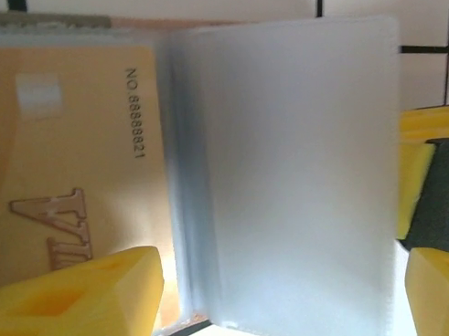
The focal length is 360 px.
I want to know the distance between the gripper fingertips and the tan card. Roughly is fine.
58 millimeters

